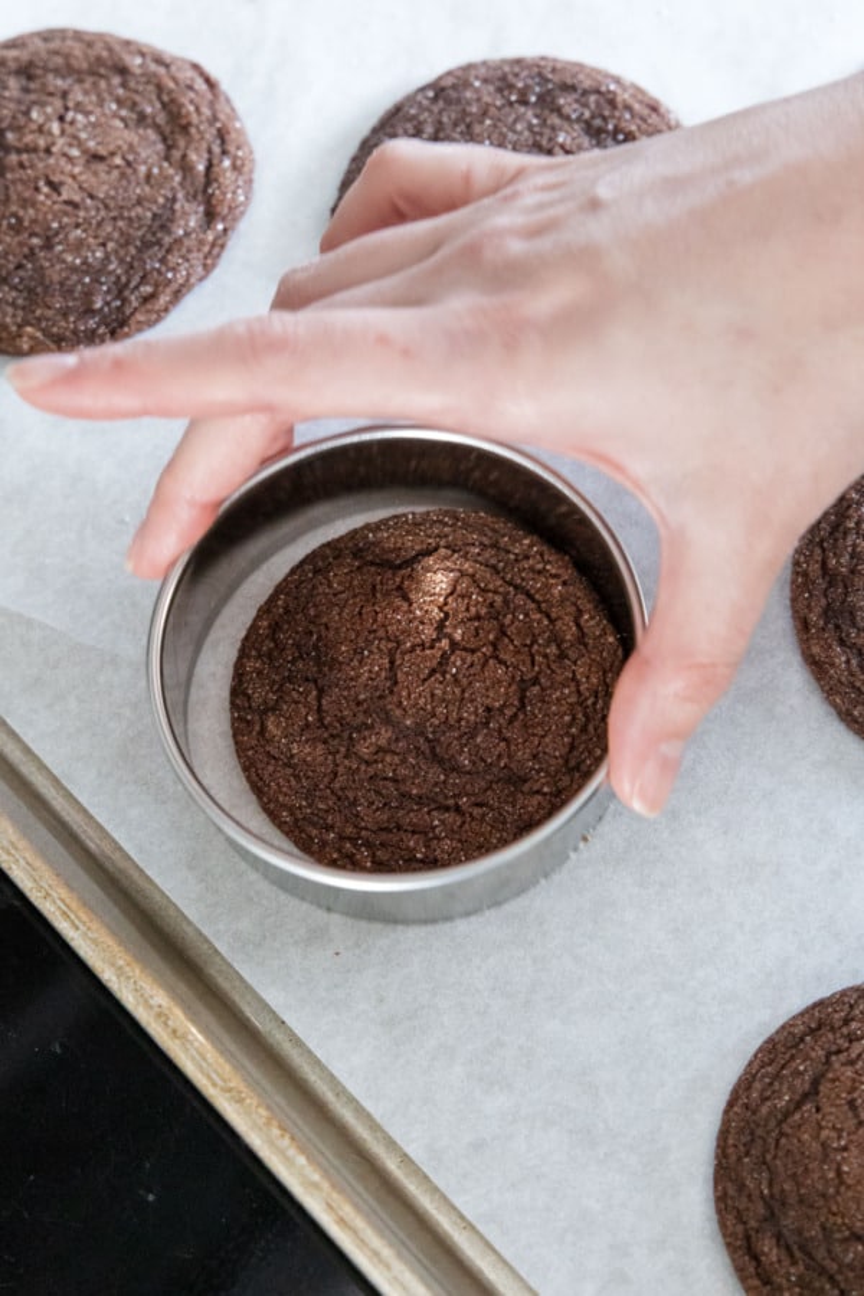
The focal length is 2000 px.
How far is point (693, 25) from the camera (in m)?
0.47
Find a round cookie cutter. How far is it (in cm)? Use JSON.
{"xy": [281, 542], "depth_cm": 42.9}
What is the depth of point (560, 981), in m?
0.40
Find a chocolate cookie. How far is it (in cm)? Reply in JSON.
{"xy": [424, 691], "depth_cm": 39.5}
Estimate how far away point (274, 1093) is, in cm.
39.6
